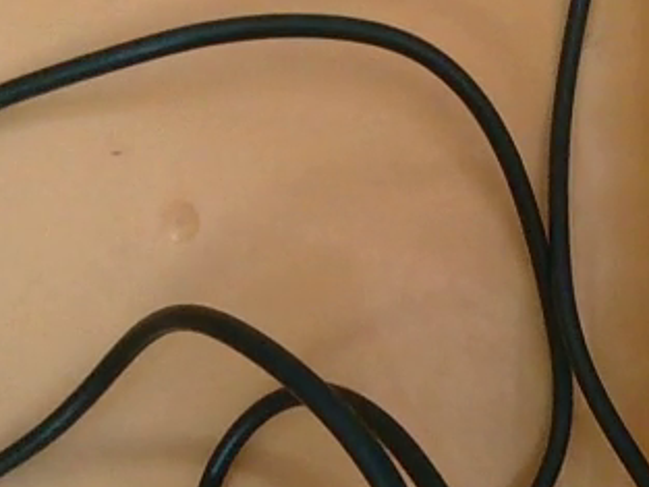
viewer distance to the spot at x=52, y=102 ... 13 centimeters.
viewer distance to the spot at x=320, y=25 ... 12 centimeters.
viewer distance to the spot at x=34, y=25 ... 13 centimeters.
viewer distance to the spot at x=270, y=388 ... 12 centimeters.
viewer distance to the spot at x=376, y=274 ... 13 centimeters.
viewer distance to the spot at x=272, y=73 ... 13 centimeters.
